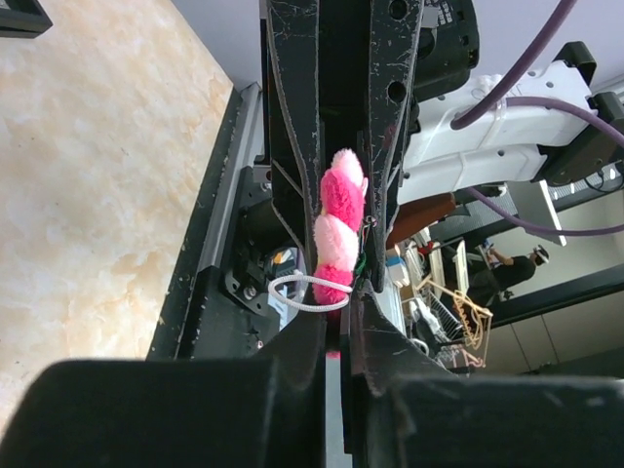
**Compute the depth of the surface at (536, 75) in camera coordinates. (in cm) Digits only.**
36.5

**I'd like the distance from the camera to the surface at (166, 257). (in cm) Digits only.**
37.5

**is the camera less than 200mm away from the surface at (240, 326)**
Nope.

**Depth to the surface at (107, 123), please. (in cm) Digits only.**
37.2

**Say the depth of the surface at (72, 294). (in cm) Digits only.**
28.6

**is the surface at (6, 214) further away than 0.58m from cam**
Nope.

